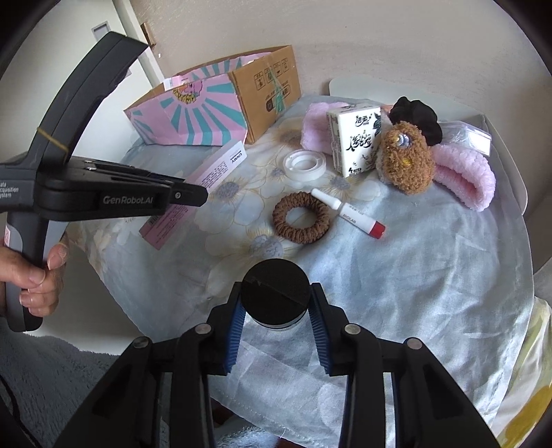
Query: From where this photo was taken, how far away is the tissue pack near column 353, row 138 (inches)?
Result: 6.0 inches
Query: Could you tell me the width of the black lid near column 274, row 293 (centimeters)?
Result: 3.4 centimeters
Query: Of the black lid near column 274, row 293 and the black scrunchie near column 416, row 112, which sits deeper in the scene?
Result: The black scrunchie
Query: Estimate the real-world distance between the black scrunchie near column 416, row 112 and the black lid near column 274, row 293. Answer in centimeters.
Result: 21.2 centimeters
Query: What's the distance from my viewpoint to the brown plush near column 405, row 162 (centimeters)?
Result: 13.4 centimeters
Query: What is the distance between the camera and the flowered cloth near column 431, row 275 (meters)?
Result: 0.116 meters
